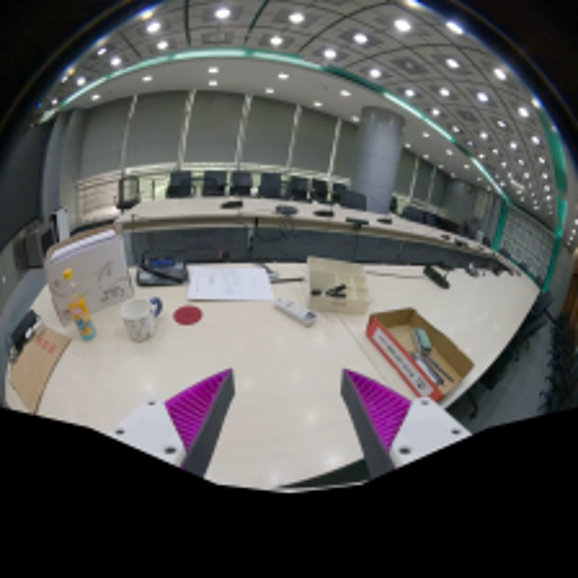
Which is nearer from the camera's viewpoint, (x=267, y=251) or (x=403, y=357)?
(x=403, y=357)

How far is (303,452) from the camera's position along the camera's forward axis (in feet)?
1.10

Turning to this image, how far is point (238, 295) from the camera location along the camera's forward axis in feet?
2.45

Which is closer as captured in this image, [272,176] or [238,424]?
[238,424]

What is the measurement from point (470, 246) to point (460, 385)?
3.98m

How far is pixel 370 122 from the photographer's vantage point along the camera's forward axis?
11.468ft

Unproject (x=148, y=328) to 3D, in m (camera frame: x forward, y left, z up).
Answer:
(0.498, 0.368, -0.106)

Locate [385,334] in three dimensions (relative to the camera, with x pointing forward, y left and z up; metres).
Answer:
(0.594, -0.275, -0.131)

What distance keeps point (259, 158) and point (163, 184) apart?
2.38m

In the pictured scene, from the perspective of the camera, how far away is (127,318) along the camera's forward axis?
0.45 metres

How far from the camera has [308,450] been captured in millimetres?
342

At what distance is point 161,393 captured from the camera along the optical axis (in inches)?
15.26

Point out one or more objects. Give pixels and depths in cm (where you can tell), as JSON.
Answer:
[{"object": "open shallow box", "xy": [416, 349], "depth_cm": 62.7}, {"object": "small cup-like vessel", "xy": [140, 323], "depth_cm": 47.0}, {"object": "long pale desk", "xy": [259, 362], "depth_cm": 52.5}, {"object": "tan cardboard box", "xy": [334, 285]}]

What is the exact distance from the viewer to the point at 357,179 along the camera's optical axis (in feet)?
14.00

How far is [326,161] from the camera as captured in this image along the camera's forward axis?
5.67m

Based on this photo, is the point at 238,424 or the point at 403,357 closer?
the point at 238,424

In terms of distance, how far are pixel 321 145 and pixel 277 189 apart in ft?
6.57

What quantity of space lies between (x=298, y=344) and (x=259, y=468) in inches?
13.88
